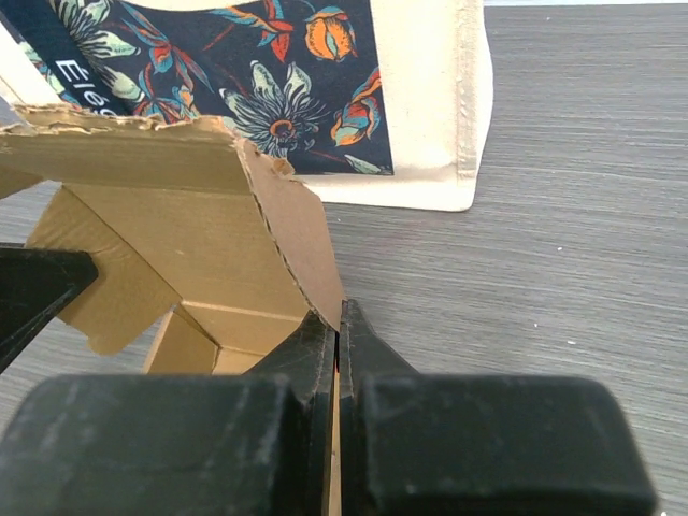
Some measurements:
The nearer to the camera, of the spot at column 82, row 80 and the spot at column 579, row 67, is the spot at column 82, row 80.
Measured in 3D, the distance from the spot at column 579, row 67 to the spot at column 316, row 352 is 38 cm.
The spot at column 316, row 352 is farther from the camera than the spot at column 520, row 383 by 6 cm.
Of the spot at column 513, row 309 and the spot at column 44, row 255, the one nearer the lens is the spot at column 44, row 255.
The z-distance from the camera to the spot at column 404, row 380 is 3 cm.
